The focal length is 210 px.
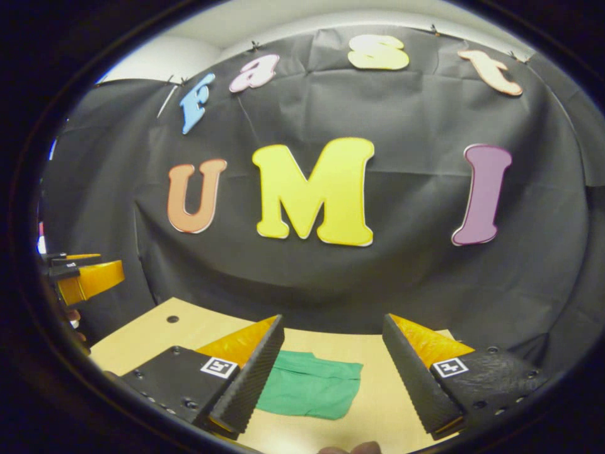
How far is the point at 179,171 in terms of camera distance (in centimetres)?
69.0

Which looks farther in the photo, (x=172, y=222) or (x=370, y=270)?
(x=172, y=222)

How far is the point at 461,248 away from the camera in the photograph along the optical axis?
0.41m

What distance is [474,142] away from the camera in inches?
13.86

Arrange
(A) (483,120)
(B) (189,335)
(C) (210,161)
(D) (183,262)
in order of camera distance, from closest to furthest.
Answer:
1. (A) (483,120)
2. (B) (189,335)
3. (C) (210,161)
4. (D) (183,262)

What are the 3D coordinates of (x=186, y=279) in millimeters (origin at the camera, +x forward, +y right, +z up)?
(776, -536, -258)

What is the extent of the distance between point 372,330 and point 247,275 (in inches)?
18.79

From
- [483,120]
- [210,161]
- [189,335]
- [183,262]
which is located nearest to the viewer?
[483,120]

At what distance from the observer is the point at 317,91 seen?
508 millimetres

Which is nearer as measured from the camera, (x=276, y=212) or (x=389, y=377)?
(x=389, y=377)

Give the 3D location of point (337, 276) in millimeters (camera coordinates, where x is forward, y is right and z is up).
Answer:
(560, 98, -162)

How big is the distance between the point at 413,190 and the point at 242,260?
569 millimetres

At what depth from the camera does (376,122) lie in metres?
0.46

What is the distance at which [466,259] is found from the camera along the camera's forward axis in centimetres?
41.8

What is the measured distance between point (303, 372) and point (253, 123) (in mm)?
860

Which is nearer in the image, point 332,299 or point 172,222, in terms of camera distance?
point 332,299

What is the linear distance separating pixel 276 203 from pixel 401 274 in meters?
0.42

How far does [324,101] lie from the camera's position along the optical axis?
0.50 m

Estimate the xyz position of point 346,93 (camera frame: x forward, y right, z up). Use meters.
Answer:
(0.479, 0.114, 0.468)

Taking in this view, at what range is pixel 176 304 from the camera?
0.69m

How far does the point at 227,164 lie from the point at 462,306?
94.9 cm

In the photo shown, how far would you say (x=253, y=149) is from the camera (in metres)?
0.60

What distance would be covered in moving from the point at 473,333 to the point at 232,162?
1.06 meters
